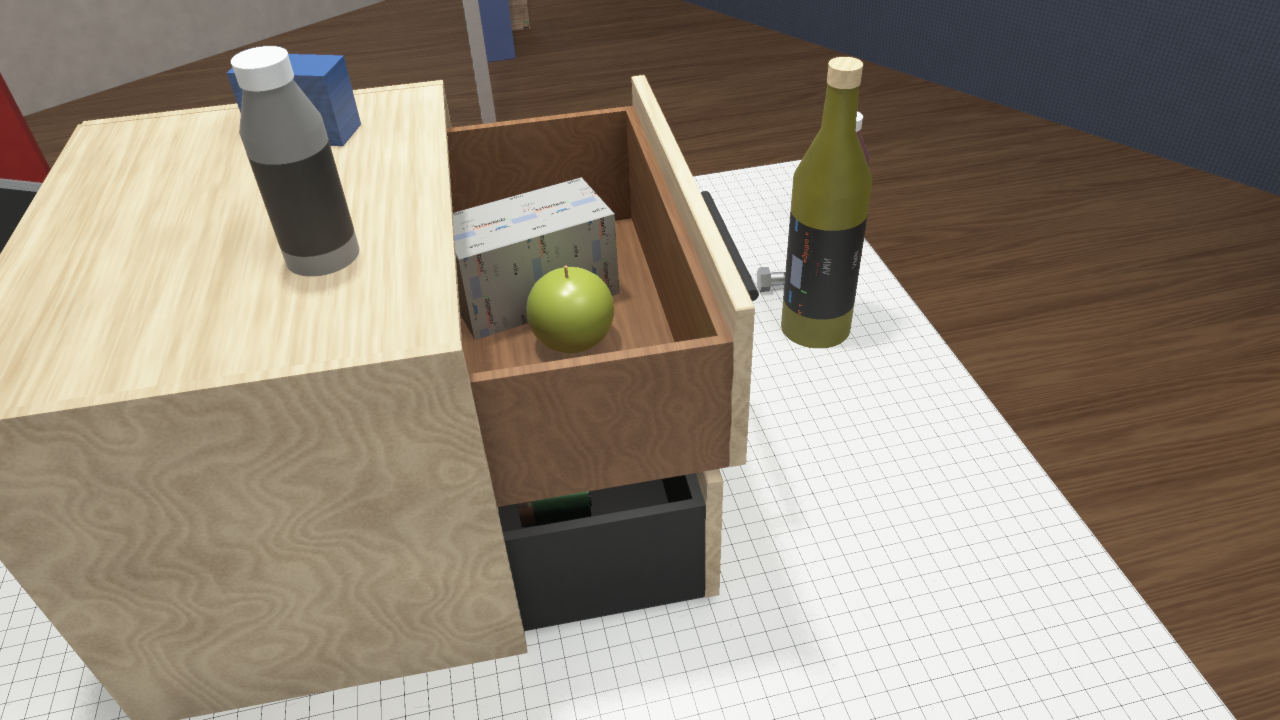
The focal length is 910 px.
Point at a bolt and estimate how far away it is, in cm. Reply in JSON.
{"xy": [768, 279], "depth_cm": 104.5}
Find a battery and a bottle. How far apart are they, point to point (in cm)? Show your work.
Battery: at (555, 509), depth: about 77.9 cm
Bottle: at (293, 165), depth: about 52.3 cm
Gap in the image plane: about 27.1 cm
Depth gap = 77.9 - 52.3 = 25.6 cm
Straight-line distance = sqrt(gap in the image plane^2 + depth gap^2) = sqrt(27.1^2 + 25.6^2) = 37.3 cm
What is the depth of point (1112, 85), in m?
2.97
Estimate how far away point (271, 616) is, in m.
0.63
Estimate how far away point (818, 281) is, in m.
0.92
